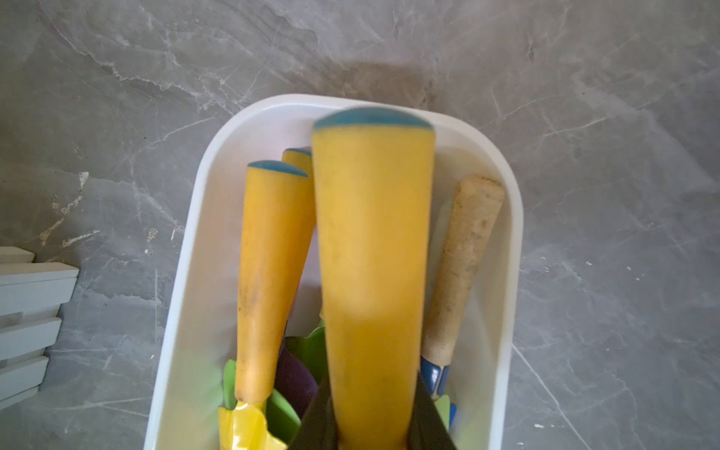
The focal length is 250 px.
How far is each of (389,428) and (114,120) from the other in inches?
10.90

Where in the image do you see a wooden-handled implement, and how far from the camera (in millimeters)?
[464, 264], 125 millimeters

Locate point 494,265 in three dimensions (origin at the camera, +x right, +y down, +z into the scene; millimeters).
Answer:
(63, 18, 126)

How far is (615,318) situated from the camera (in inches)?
7.24

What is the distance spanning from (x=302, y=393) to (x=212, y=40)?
0.25 metres

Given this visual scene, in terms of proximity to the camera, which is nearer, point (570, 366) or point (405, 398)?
point (405, 398)

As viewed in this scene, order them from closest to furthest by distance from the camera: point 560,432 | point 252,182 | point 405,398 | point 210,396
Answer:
point 405,398 → point 252,182 → point 210,396 → point 560,432

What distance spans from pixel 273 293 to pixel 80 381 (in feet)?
0.68

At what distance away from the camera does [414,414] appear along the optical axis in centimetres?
6.9

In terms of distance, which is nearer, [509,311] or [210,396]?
[509,311]

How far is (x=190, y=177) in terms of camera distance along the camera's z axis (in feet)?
0.64

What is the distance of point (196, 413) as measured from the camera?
138 mm

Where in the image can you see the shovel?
(372, 253)

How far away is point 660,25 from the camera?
19.9 cm

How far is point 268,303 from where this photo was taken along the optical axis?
109 mm

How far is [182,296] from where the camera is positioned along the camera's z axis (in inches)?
4.82

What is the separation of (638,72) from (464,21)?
0.14 meters

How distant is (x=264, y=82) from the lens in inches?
7.89

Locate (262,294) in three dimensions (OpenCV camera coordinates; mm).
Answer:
(-44, 27, 108)
